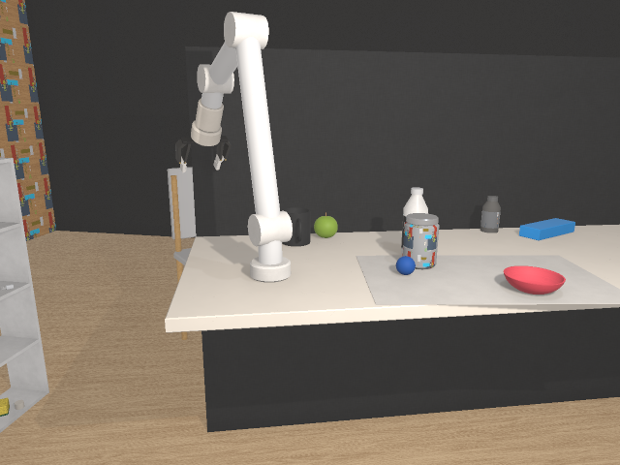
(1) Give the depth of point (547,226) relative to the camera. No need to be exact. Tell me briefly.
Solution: Estimated at 136 cm.
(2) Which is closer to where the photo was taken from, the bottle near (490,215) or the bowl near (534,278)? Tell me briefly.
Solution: the bowl
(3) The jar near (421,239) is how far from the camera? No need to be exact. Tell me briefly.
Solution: About 105 cm from the camera.
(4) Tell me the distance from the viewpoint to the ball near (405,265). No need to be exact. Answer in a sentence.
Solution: It's 101 cm away.
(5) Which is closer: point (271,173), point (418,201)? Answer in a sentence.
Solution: Point (271,173) is the nearer one.
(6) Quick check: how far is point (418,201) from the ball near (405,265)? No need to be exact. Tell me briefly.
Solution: Straight line: 20 cm.
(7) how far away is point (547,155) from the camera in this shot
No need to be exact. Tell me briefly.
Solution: Roughly 156 cm.
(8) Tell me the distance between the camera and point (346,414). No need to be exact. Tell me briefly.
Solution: About 171 cm from the camera.
